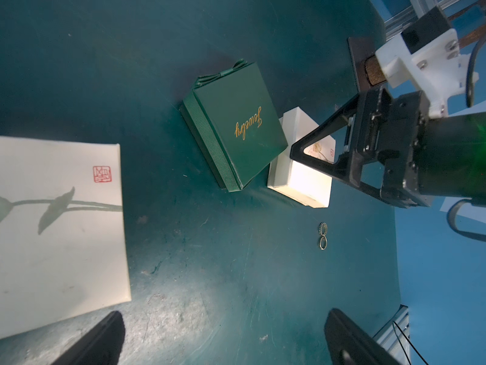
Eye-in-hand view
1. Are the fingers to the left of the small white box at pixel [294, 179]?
yes
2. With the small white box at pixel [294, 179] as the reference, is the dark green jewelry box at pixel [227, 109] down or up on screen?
up
